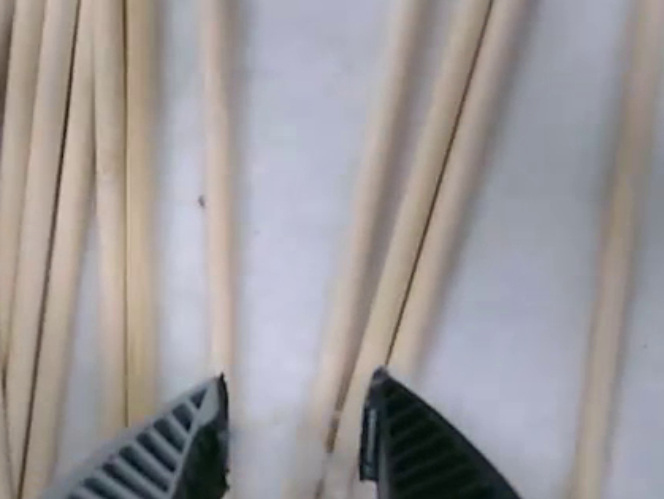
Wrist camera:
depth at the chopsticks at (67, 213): 139 mm
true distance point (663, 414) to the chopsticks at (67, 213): 120 mm
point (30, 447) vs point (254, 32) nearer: Point (254, 32)
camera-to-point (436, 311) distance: 140 mm
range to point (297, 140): 136 mm
